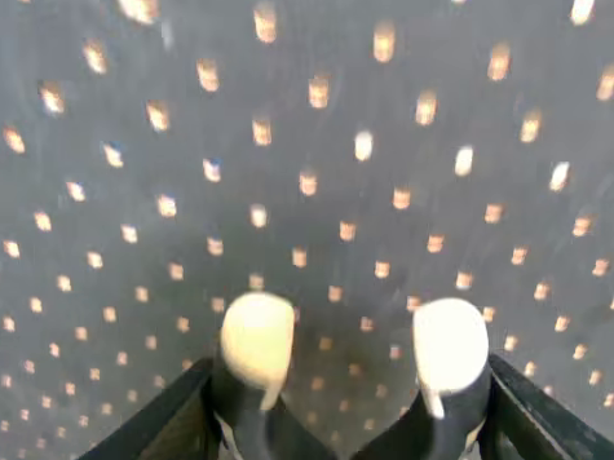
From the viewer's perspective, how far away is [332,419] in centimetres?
17.8

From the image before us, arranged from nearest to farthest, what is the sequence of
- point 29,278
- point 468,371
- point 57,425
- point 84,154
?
point 468,371, point 84,154, point 29,278, point 57,425

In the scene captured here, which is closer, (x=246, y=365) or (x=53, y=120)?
(x=246, y=365)

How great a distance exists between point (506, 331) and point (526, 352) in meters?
0.013

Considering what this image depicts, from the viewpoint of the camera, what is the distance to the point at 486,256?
12.6 cm

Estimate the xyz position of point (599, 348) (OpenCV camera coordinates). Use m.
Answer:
(0.101, 0.041, 0.136)

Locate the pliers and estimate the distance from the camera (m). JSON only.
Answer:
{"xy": [259, 348], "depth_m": 0.075}

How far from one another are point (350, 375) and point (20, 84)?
14.2 centimetres

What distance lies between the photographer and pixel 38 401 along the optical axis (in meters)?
0.194

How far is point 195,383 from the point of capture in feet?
0.299

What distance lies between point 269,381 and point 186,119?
0.076 meters

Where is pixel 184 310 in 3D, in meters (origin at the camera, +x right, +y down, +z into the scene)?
(-0.043, 0.029, 0.153)

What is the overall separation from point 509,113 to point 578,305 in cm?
6.8

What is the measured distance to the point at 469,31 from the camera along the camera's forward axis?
0.323ft

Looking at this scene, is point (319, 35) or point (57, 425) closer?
point (319, 35)

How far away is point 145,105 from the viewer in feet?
0.382

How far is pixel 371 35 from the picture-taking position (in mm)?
102

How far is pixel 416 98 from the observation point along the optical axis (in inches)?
4.24
